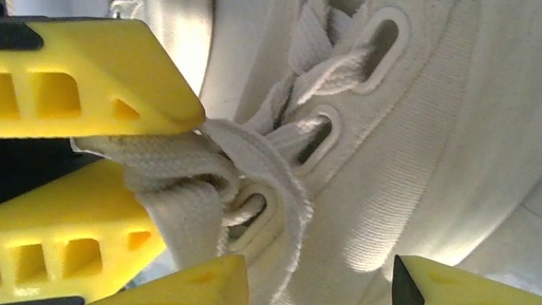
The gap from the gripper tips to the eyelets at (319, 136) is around 0.040 m.
